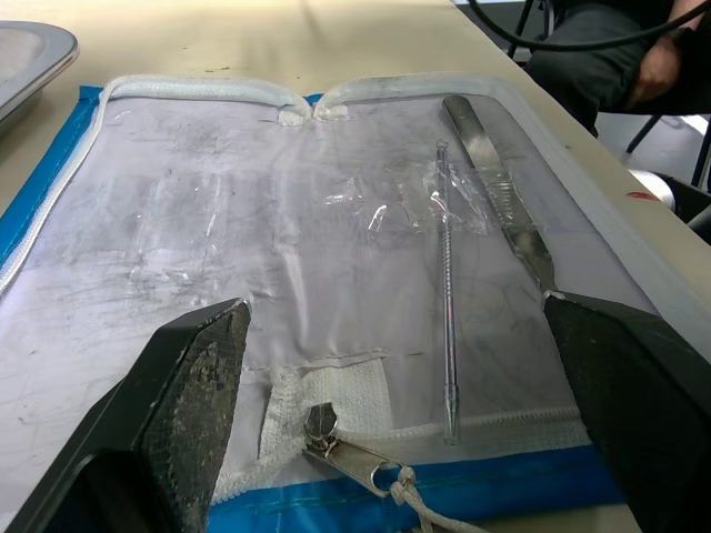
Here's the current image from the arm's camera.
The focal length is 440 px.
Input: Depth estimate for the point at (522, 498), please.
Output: 8.0 centimeters
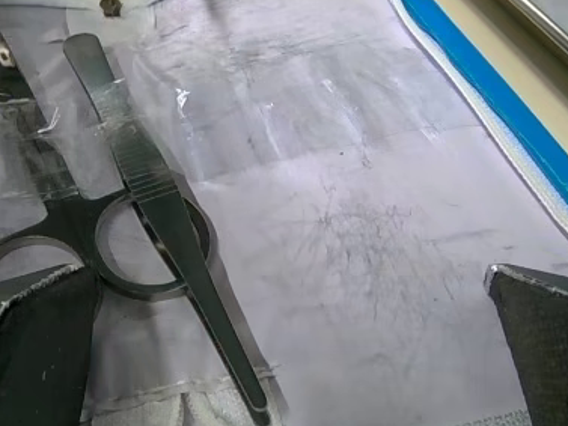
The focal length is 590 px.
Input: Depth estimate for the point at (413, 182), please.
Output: 11.9 centimeters
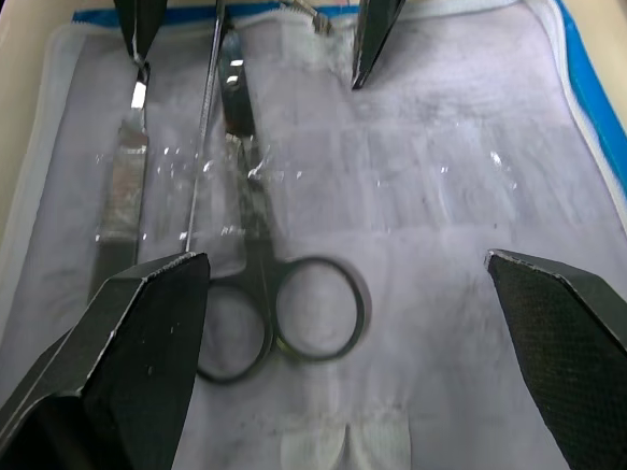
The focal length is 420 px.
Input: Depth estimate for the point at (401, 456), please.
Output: 9.3 centimeters
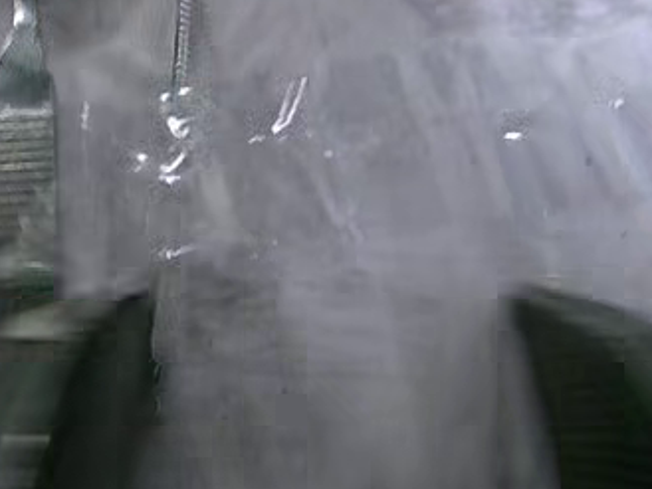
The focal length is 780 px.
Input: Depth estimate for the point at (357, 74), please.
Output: 13.0 centimeters
